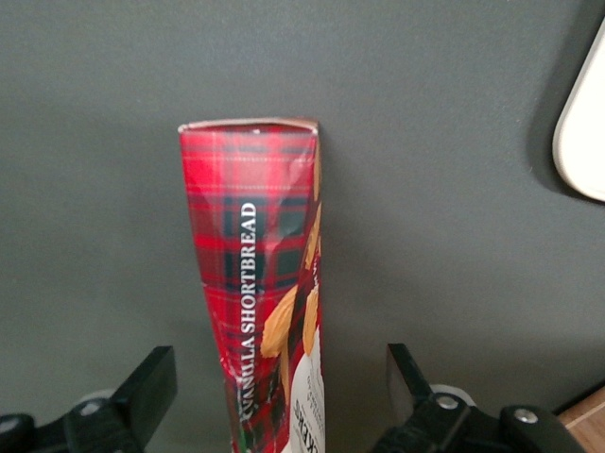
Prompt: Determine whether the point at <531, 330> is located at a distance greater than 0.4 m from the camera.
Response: no

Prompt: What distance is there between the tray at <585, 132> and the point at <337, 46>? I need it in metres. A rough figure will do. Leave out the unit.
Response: 0.14

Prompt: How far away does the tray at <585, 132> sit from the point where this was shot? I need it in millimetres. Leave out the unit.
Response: 199

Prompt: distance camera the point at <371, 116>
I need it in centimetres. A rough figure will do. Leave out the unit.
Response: 20

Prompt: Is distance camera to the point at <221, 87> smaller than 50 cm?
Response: yes

